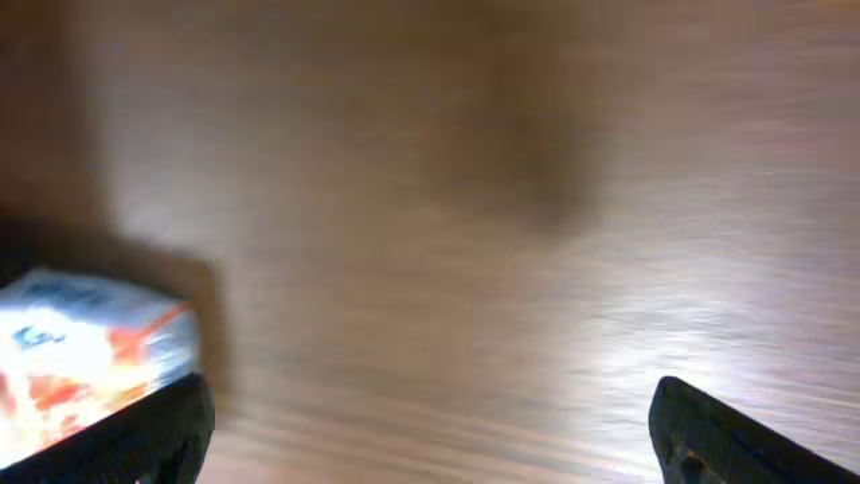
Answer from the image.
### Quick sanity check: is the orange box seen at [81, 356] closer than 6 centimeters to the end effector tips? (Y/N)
N

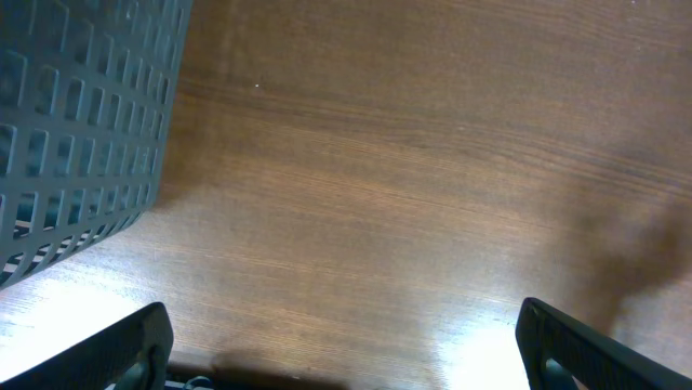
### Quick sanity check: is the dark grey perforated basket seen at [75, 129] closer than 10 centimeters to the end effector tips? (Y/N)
N

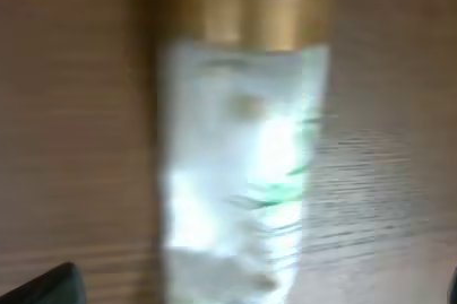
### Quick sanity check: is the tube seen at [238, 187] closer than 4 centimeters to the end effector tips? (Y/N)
N

